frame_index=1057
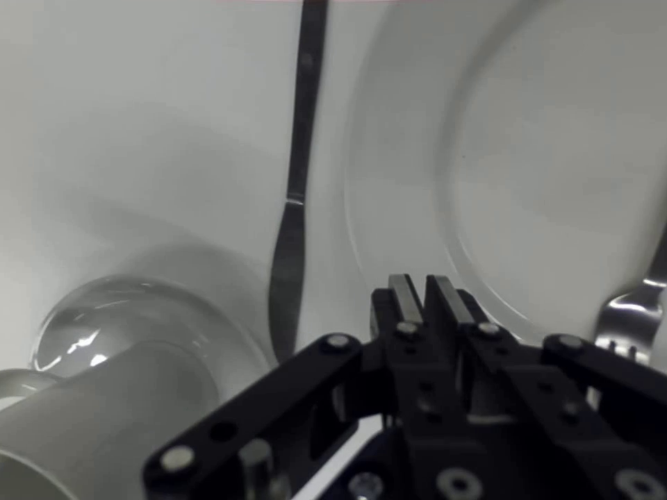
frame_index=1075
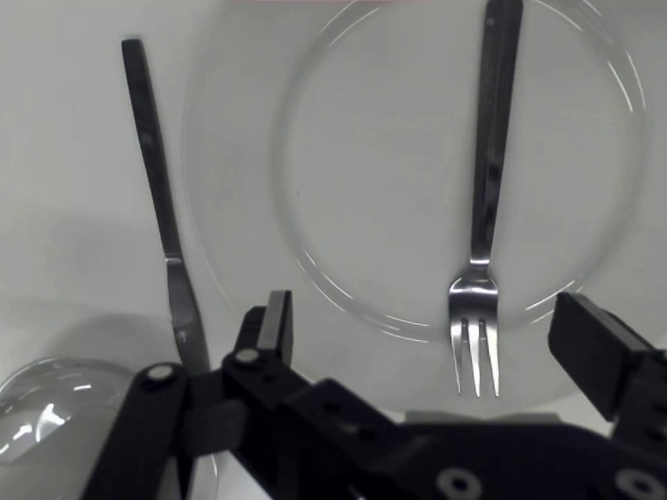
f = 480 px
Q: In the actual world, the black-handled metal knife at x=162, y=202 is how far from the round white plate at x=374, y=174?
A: About 4.6 inches apart.
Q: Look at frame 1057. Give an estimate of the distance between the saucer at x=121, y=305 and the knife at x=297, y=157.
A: I get 5.1 inches.
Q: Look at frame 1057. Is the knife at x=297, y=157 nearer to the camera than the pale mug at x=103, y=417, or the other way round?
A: the pale mug
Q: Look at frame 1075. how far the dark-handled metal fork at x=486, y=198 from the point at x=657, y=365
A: About 5.5 inches.
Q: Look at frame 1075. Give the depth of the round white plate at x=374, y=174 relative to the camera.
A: Its depth is about 9.5 inches.
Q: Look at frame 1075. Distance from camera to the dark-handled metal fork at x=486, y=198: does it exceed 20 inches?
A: no
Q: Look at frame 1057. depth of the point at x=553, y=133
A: It's 8.2 inches away.
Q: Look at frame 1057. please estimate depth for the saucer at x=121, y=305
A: 10.3 inches.
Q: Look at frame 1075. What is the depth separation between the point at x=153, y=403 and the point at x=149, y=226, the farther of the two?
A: My estimate is 6.6 inches.
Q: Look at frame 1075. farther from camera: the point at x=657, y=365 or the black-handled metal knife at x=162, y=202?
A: That would be the black-handled metal knife at x=162, y=202.
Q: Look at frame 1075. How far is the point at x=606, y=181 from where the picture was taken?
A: Looks like 9.1 inches.
